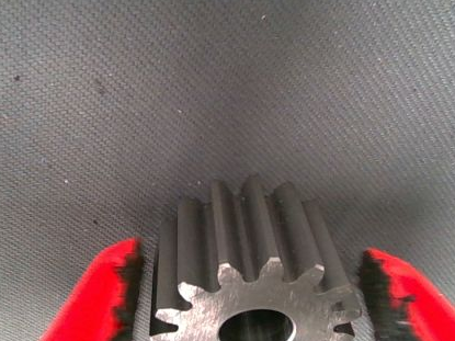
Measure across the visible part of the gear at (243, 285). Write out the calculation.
True span ≈ 3.8 cm
Opposite edges: (152, 324), (334, 247)
Span in the image = √((334 − 152)² + (324 − 247)²) = 198 px
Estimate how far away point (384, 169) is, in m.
0.093
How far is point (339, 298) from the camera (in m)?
0.077
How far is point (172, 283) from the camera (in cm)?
8.1
